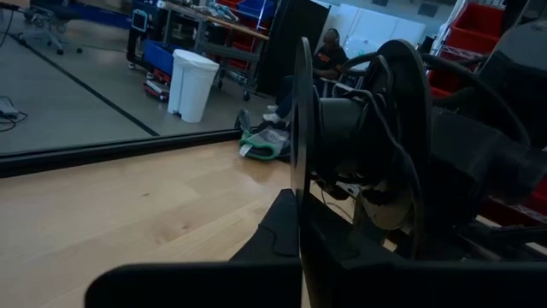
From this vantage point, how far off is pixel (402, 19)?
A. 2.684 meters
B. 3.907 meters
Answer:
B. 3.907 meters
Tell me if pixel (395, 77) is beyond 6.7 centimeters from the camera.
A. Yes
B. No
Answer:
A. Yes
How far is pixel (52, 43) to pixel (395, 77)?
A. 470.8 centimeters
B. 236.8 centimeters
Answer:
A. 470.8 centimeters
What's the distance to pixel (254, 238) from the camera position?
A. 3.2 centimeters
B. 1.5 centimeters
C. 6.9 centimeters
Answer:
C. 6.9 centimeters
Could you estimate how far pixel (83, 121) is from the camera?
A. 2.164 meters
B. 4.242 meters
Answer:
A. 2.164 meters
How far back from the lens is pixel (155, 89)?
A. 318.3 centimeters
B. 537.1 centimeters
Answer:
A. 318.3 centimeters
